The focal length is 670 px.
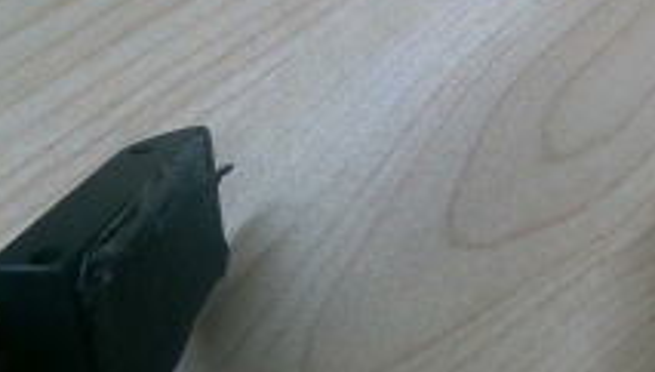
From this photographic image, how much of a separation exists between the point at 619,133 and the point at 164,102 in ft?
0.262

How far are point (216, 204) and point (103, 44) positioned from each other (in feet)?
0.169

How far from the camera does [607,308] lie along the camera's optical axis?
0.332ft

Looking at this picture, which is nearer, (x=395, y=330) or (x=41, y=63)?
(x=395, y=330)

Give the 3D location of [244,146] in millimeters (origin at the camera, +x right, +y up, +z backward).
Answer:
(-14, 7, -118)

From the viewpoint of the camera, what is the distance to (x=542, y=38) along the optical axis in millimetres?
119

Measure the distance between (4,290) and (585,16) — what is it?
0.103 m

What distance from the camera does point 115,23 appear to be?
13.1 centimetres

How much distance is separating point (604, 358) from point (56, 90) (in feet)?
0.342

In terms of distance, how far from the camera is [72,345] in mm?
67

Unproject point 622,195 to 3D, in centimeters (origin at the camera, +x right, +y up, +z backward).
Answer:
(5.0, -0.2, -10.7)

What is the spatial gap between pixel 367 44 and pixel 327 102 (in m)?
0.014

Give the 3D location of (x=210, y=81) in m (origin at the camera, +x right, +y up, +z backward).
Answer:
(-0.020, 0.019, -0.123)

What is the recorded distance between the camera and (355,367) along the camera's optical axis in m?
0.103

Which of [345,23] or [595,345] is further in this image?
[345,23]

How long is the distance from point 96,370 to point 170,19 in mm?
78

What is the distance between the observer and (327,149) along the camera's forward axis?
0.116m

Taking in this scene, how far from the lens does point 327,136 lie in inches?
4.59

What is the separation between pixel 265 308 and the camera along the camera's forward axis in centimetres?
10.8

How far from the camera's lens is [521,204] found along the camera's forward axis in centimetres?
10.9
